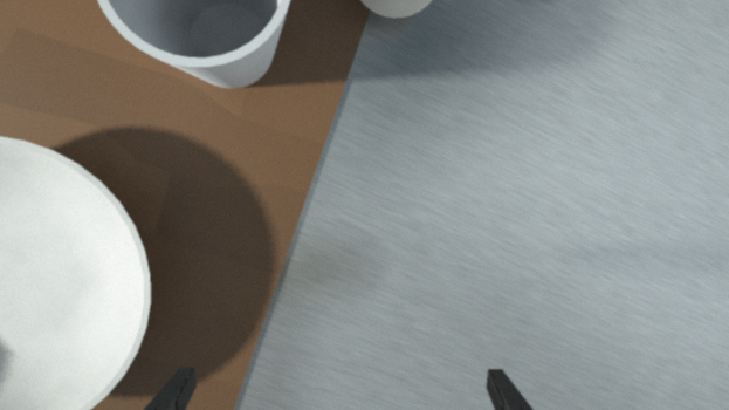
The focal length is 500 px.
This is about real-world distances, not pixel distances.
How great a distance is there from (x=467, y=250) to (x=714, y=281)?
0.536 ft

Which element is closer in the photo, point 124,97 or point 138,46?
point 138,46

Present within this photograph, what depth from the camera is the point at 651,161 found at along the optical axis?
12.02 inches

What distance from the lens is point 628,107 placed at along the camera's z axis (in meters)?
0.301

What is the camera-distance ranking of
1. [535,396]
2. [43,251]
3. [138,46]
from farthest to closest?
[535,396], [43,251], [138,46]

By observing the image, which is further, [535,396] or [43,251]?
[535,396]

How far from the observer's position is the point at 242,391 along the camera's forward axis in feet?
0.911

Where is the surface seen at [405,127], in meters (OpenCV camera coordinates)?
(0.023, -0.044, 0.282)

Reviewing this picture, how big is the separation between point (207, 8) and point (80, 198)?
114mm

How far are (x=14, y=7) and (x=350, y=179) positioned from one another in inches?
7.41

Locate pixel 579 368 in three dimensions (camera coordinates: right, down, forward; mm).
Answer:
(131, 99, 307)

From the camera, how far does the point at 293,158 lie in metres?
0.272

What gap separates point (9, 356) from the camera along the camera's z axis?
0.253 metres

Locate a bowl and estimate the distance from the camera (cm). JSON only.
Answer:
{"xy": [59, 284], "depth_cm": 25.5}

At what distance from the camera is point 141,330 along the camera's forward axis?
233 millimetres

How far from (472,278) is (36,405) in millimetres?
232

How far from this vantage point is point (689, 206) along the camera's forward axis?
31.1 cm

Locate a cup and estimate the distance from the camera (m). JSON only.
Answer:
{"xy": [203, 29], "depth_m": 0.258}

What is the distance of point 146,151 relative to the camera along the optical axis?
0.261m
